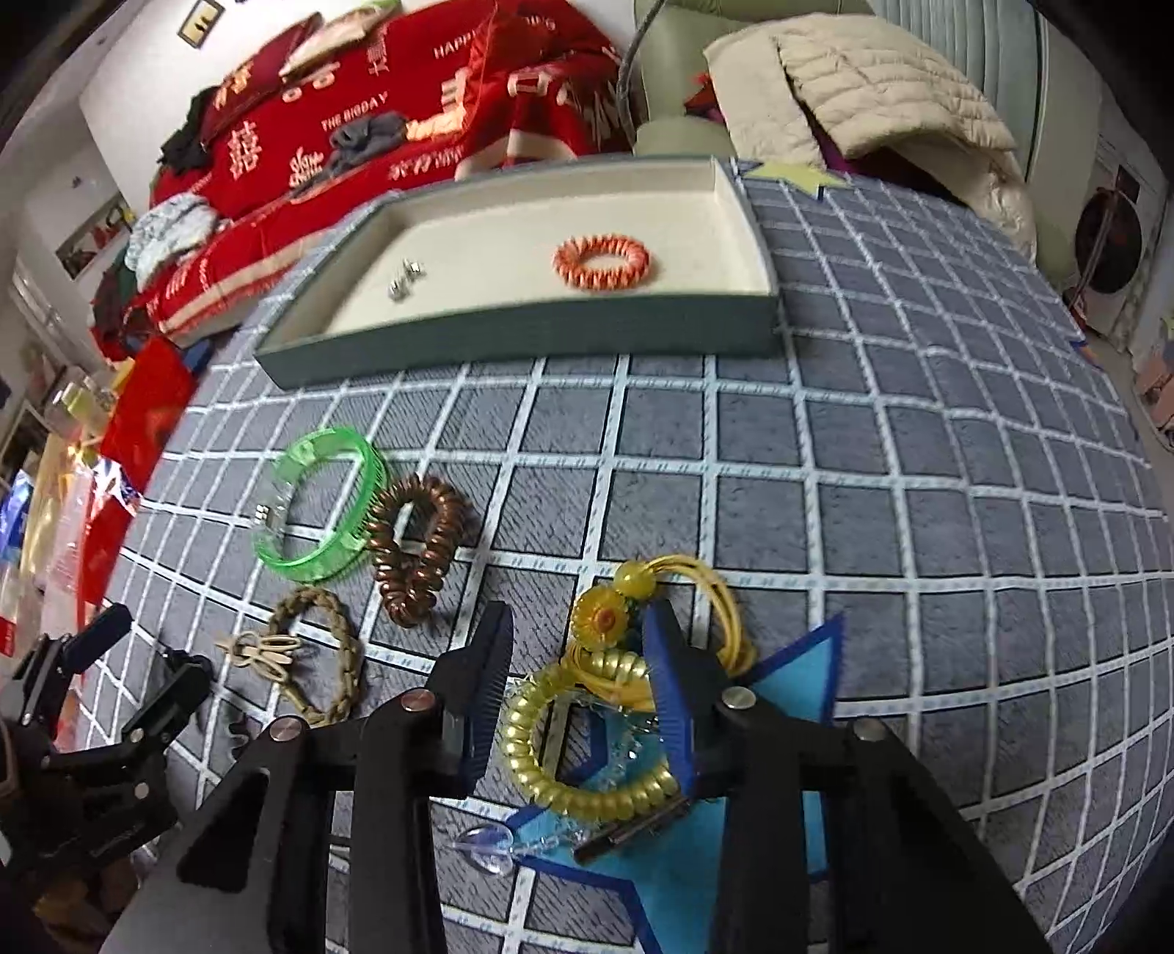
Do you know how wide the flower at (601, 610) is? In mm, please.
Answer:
18 millimeters
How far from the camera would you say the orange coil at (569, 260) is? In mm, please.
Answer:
That's 231 millimeters.
